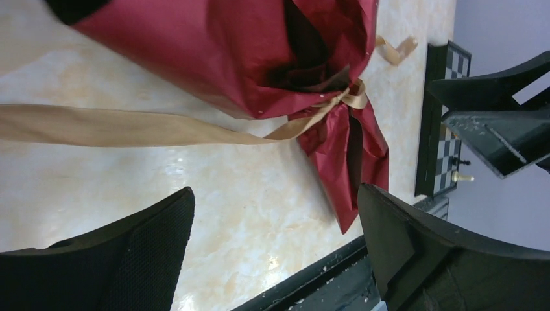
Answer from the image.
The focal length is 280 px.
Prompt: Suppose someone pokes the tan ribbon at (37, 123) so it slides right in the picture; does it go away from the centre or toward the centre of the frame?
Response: Toward the centre.

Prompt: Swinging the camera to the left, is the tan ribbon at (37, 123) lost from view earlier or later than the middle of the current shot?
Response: Later.

